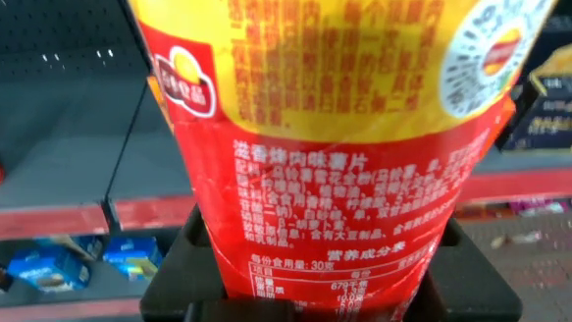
Query: distance camera the grey shelf at x=66, y=169
Result: 18.5 in
Query: From pixel x=566, y=156, how far is the grey shelf at x=66, y=169?
Result: 27.9 in
Query: Which lies at the greater depth: pixel x=113, y=6 or pixel x=507, y=154?
Result: pixel x=113, y=6
